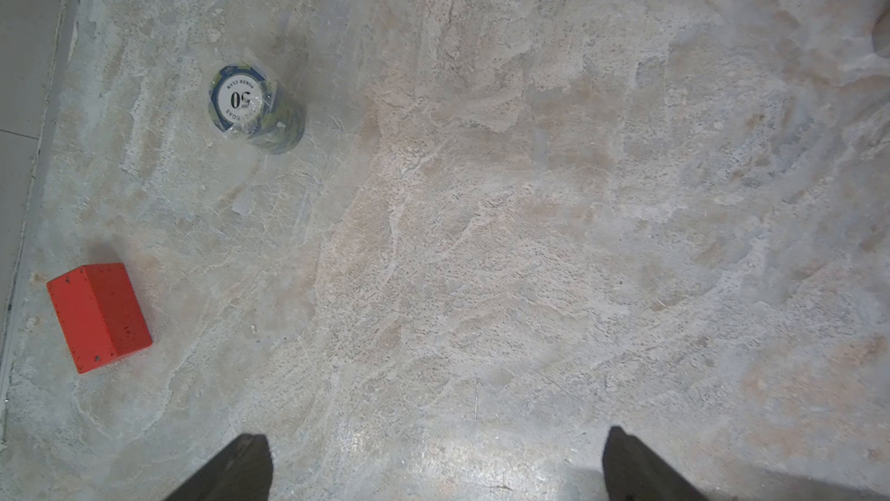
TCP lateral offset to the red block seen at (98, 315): Left: 208 mm.
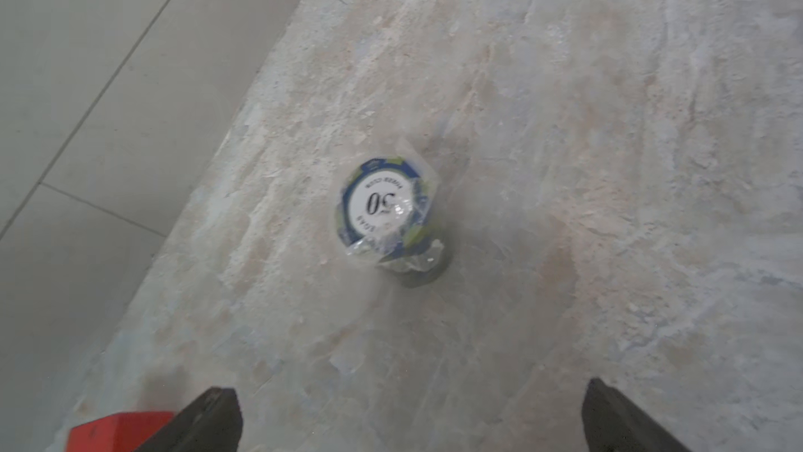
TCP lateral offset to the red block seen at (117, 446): Left: 122 mm.
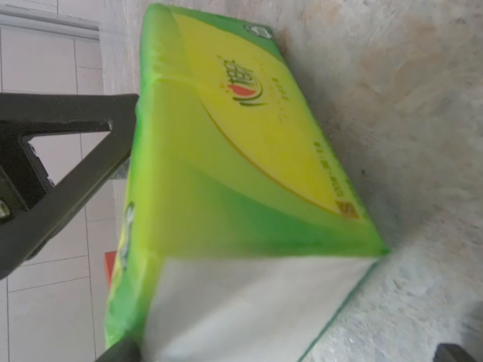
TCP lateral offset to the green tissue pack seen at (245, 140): Left: 13 mm.
